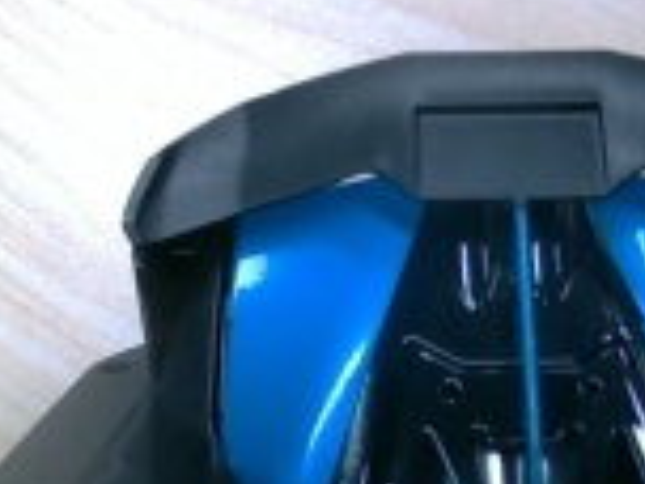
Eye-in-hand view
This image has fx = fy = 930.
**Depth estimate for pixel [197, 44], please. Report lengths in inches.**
5.4 inches or so.

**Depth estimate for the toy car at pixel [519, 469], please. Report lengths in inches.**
2.8 inches or so.

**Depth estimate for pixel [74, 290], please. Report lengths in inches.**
5.0 inches or so.

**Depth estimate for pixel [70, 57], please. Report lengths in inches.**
5.5 inches or so.

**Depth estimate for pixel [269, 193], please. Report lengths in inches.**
3.0 inches or so.

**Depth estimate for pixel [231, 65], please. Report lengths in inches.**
5.3 inches or so.

